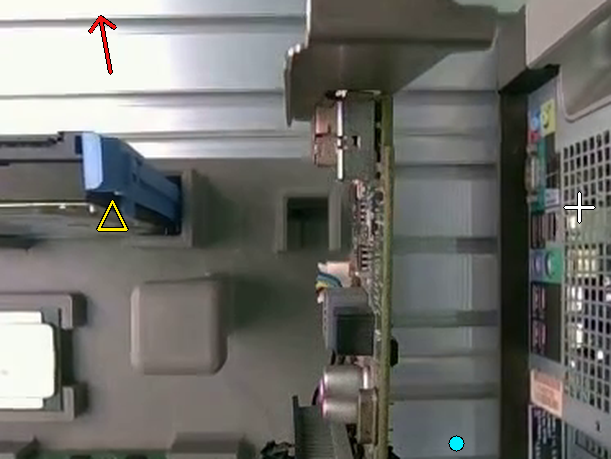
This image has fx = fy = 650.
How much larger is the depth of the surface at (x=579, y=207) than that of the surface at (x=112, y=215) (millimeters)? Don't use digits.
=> Sixty millimetres.
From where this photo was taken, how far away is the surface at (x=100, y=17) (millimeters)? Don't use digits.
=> Three hundred fifty-two millimetres.
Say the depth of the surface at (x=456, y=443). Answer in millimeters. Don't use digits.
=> Three hundred forty-three millimetres.
